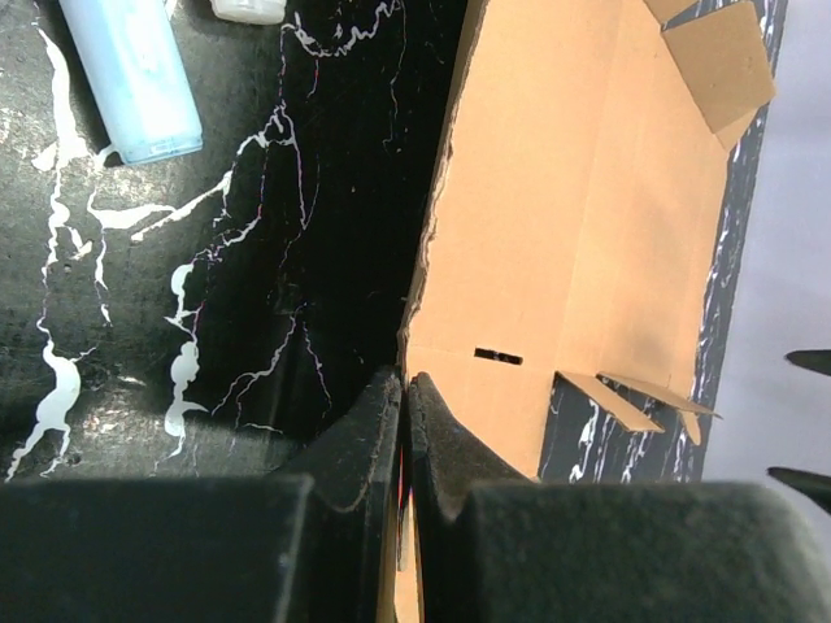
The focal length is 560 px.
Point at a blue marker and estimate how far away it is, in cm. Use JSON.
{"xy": [122, 35], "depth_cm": 13.2}
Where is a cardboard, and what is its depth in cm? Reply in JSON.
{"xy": [604, 104], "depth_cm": 34.8}
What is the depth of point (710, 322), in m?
0.63
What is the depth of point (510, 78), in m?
0.26
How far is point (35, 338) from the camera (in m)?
0.14
